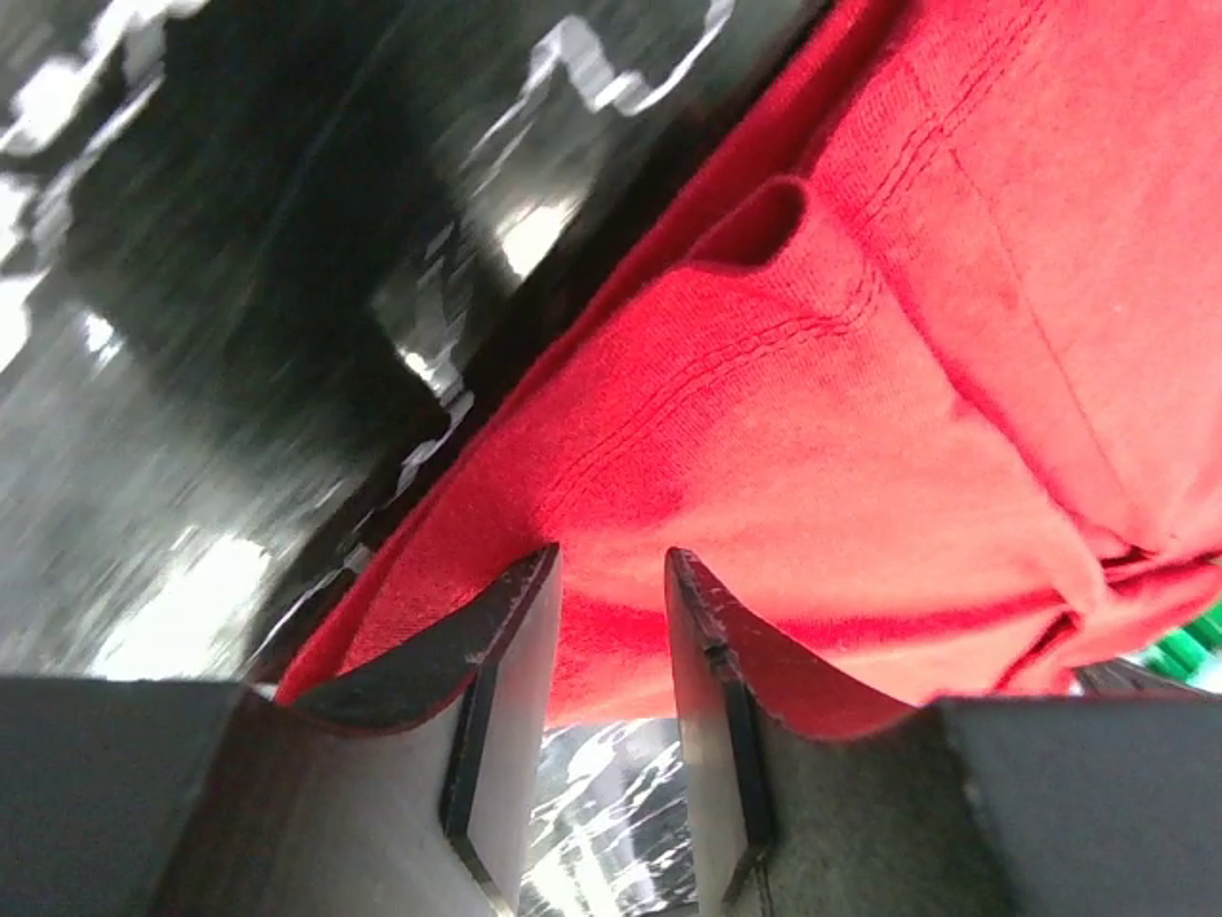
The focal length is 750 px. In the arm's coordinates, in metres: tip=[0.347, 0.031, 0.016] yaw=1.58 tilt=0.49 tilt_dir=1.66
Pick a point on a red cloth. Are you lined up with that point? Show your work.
Red cloth: at (913, 392)
Spot straight below the gripper: (604, 562)
Error right in the picture ~ 0.069 m
Error up in the picture ~ 0.022 m
Picture right, in the arm's axes = (cos(yaw), sin(yaw)) = (cos(1.58), sin(1.58)) = (-0.009, 1.000)
Picture up, in the arm's axes = (-sin(yaw), cos(yaw)) = (-1.000, -0.009)
Move = error right * picture right + error up * picture up = 0.069 * (-0.009, 1.000) + 0.022 * (-1.000, -0.009) = (-0.023, 0.069) m
Goal = tip + move = (0.347, 0.031) + (-0.023, 0.069) = (0.324, 0.100) m
Distance to move = sqrt((-0.023)**2 + 0.069**2) = 0.073 m
Lined up (within 0.02 m)? 0.073 >= 0.02, so no
